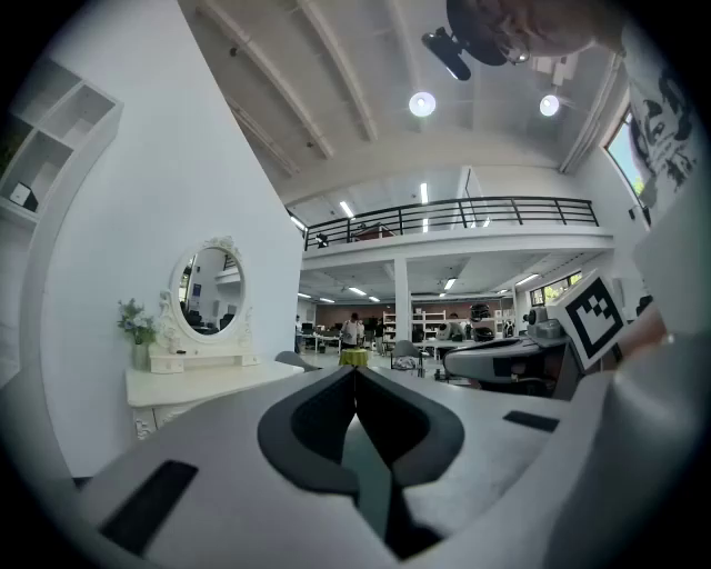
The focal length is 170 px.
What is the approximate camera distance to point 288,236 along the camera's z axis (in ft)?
5.300

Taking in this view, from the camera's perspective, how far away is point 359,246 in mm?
3403

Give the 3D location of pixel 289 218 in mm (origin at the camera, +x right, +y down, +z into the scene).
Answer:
(-678, -705, 1637)

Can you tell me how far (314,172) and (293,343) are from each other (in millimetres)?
4905

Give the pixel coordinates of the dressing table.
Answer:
[188, 382]

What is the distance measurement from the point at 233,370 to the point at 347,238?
133.74 inches

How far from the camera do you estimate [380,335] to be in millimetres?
6036

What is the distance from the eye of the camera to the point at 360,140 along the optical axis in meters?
3.794

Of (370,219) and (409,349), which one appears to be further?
(370,219)

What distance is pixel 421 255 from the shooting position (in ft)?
9.827

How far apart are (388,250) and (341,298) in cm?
386.5

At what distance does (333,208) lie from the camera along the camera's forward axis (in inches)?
219.61

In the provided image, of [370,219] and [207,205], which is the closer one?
[207,205]

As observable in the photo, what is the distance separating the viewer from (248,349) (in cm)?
107.3

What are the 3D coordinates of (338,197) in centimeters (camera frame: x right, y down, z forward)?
(-51.5, -287.6, 510.8)

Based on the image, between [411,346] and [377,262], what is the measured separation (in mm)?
1746

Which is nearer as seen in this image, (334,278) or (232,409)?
(232,409)

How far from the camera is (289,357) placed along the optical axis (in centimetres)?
147.4
